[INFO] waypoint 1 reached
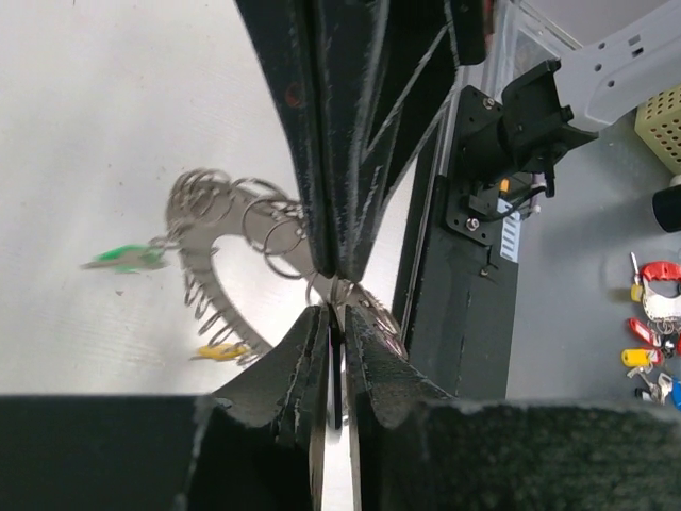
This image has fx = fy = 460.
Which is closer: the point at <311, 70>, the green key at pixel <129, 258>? point at <311, 70>
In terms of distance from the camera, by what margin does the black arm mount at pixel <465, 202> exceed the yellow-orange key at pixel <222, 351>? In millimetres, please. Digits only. 154
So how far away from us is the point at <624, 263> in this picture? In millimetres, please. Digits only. 645
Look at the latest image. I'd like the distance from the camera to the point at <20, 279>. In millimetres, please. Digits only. 311
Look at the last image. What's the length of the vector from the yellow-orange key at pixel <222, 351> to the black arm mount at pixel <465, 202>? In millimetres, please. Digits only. 309
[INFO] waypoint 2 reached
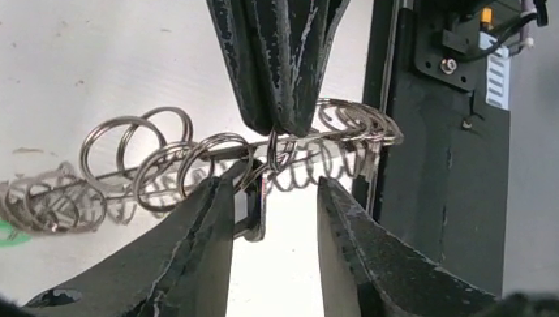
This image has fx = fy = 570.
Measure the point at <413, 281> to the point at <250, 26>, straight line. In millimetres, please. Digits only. 65
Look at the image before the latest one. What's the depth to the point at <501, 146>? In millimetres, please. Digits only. 483
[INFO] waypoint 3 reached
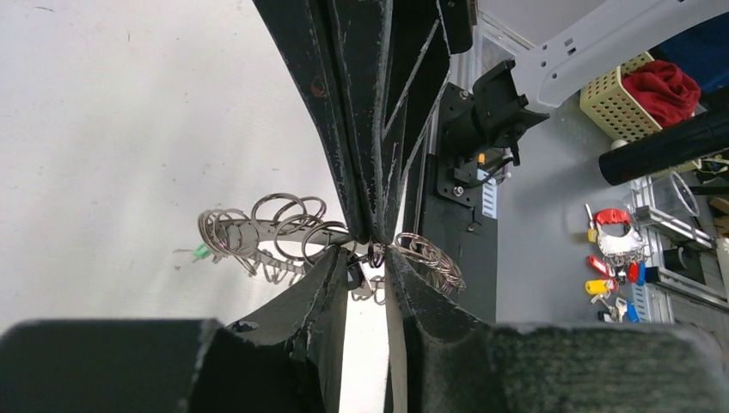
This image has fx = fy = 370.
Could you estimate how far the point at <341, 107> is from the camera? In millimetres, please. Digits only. 115
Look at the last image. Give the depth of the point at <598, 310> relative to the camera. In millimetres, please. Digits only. 608
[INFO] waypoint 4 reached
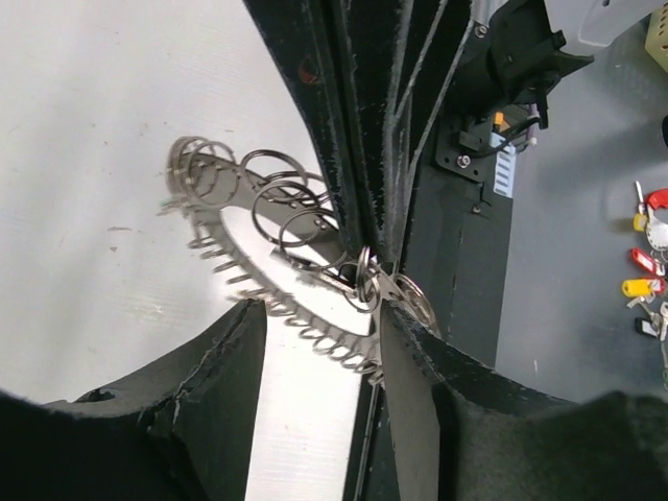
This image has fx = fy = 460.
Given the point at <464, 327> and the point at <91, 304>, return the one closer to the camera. point at <91, 304>
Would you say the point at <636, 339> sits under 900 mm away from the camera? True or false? True.
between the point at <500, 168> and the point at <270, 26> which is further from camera point at <500, 168>
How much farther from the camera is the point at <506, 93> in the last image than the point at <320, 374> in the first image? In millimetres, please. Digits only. 357
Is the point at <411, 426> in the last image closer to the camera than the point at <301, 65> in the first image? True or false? True.
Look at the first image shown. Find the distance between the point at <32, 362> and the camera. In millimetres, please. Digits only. 303
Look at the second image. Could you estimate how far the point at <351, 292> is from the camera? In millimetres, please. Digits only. 81
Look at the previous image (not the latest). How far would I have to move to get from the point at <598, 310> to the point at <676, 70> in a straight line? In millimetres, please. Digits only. 588
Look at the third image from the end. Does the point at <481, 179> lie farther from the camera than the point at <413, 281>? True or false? True.
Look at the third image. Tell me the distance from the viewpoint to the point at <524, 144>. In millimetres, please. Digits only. 643
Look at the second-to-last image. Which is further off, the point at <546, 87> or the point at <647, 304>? point at <647, 304>
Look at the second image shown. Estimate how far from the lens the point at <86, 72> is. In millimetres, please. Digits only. 374
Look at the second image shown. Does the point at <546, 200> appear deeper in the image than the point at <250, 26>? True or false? True.
